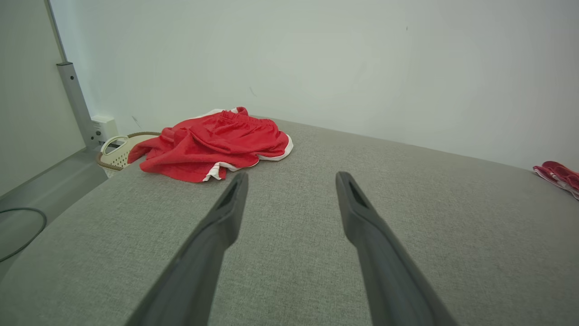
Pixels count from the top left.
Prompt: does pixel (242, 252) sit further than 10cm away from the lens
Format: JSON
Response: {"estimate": true}

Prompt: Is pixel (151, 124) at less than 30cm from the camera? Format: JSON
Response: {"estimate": false}

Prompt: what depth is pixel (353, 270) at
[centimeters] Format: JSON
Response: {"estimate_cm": 20.9}

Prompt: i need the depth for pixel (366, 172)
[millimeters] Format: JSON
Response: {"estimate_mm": 335}

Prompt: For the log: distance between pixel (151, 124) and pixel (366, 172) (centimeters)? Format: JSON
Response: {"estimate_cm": 75.6}

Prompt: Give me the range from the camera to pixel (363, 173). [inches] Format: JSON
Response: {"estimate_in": 13.1}

